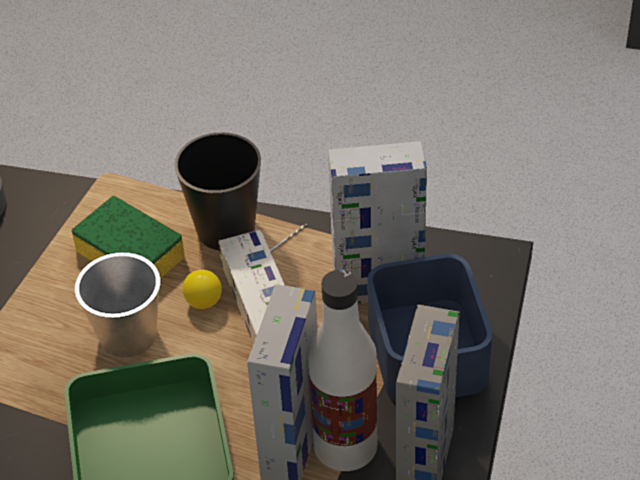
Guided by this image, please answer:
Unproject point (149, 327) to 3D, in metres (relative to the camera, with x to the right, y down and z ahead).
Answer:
(-0.168, 0.086, 1.453)

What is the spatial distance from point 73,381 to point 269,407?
0.229 meters

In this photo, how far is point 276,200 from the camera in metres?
2.565

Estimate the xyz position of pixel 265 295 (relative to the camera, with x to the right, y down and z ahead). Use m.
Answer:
(-0.054, 0.055, 1.473)

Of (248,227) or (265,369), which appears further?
(248,227)

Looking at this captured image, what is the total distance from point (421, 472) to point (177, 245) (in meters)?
0.387

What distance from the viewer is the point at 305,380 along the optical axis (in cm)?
131.2

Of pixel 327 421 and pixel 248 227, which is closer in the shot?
pixel 327 421

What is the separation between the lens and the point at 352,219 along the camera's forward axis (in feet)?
4.654

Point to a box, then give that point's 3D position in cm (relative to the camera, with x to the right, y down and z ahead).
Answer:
(426, 395), at (8.9, 12.9, 122.6)

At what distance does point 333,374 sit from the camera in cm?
127.0

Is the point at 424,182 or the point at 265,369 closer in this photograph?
the point at 265,369

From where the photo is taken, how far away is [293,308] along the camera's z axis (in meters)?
1.278

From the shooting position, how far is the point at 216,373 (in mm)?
1456

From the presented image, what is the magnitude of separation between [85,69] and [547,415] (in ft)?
3.777

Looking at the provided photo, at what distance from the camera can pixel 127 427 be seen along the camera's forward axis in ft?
4.631

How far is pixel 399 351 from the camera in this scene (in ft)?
4.800

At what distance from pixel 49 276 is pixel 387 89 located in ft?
4.293
